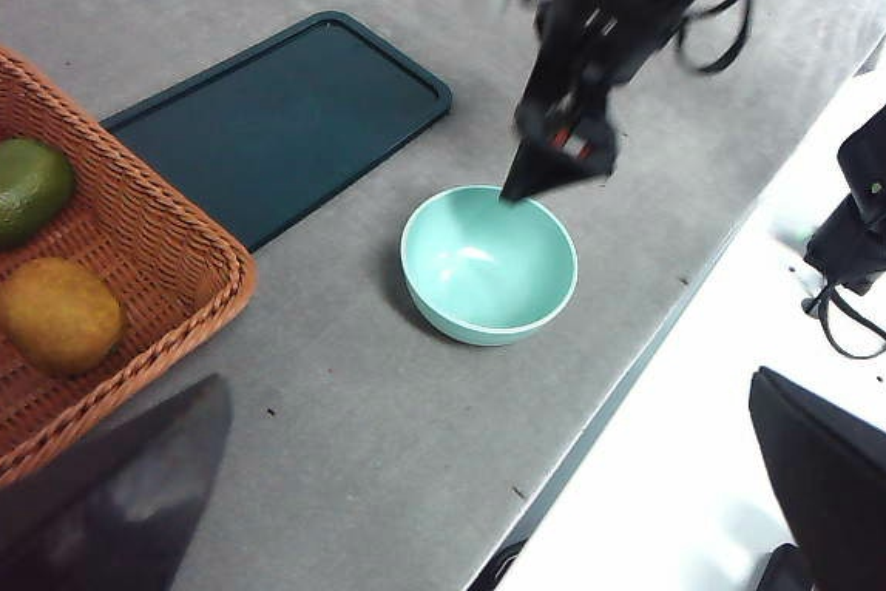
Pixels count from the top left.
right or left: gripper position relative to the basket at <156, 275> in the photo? Right
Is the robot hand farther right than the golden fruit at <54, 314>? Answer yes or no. Yes
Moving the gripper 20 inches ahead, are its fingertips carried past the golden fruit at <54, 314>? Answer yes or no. Yes
